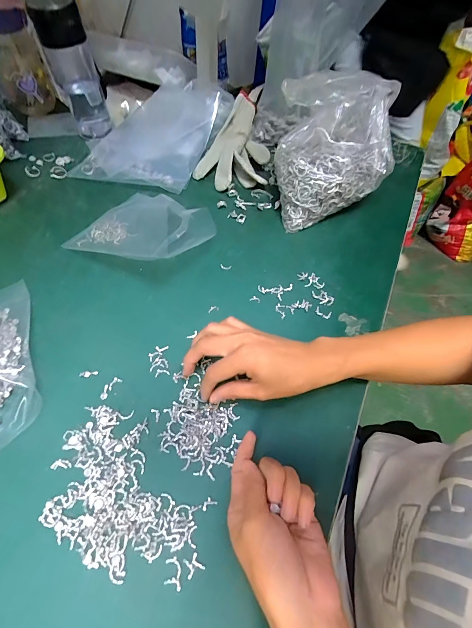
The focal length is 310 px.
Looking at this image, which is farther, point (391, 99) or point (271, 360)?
point (391, 99)

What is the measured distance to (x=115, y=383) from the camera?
335 millimetres

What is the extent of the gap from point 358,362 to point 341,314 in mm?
109

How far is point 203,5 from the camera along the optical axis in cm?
90.6

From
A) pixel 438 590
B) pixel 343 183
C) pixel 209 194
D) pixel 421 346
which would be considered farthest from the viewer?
pixel 209 194

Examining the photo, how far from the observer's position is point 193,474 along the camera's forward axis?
0.958ft

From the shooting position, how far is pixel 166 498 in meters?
0.281

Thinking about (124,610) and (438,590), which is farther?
(124,610)

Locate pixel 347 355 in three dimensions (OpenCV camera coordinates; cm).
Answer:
(10.7, 4.0, 29.9)

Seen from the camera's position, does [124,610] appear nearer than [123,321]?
Yes

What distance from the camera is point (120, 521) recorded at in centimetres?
26.8

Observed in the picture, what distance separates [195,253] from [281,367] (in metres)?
0.228

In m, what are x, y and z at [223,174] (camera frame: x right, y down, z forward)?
(-0.021, -0.230, 0.514)

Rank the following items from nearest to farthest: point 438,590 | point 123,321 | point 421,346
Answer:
point 438,590, point 421,346, point 123,321

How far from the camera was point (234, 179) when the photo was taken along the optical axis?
54.4cm

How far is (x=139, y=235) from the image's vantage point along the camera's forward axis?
452mm

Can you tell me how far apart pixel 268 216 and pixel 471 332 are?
31.1 centimetres

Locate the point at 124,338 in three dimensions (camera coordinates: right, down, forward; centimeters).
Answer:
(-13.0, 2.9, 36.4)

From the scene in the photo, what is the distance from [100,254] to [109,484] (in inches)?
11.28

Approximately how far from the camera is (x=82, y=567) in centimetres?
25.2

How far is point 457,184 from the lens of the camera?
132.6 cm

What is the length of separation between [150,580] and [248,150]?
0.596 metres

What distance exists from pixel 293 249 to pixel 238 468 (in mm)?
303
